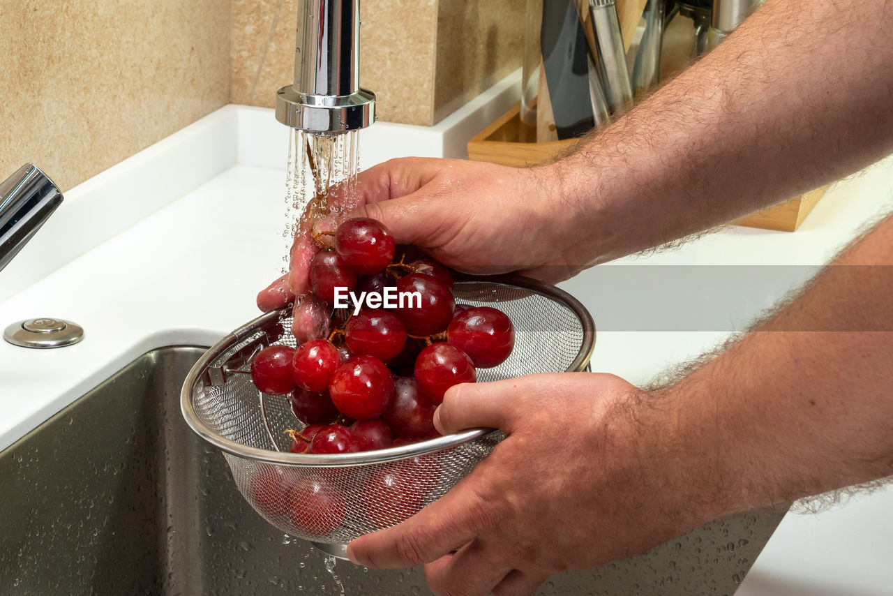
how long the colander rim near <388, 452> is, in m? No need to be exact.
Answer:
0.19 m.
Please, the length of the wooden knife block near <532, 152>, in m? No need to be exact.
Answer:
0.24 m.
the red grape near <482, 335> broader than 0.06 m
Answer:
No.
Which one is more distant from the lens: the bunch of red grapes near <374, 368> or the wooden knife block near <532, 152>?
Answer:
The wooden knife block.
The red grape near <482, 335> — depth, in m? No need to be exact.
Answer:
0.73 m.
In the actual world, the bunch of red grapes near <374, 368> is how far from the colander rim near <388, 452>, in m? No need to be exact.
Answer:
0.07 m.
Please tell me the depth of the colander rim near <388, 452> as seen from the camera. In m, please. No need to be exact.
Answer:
0.64 m.
